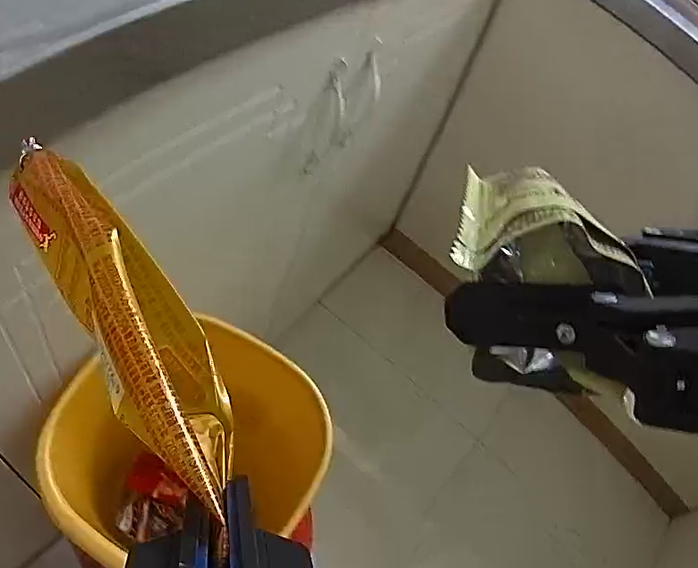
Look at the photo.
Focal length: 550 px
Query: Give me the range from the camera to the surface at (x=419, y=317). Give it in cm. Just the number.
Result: 115.3
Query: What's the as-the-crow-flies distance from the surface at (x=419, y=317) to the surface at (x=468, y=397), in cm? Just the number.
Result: 19.5
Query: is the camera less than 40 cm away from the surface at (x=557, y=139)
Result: no
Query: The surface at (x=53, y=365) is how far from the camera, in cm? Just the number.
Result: 38.5
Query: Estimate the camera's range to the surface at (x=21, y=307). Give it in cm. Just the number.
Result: 30.7
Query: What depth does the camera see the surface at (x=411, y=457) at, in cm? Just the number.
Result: 97.1
